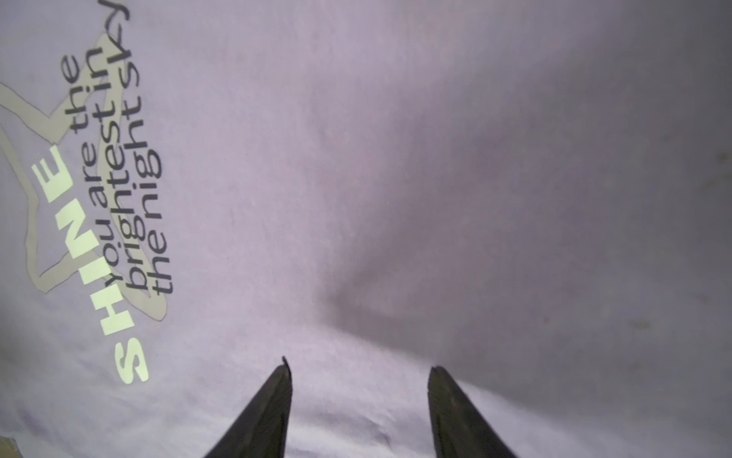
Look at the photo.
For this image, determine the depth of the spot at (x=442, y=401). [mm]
78 millimetres.
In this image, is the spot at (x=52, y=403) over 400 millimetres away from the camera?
Nope.
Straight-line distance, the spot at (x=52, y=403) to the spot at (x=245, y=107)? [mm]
307 millimetres.
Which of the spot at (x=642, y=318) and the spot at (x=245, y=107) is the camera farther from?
The spot at (x=245, y=107).
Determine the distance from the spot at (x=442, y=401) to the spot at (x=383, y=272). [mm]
43 millimetres.
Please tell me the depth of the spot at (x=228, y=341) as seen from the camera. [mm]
135 millimetres.
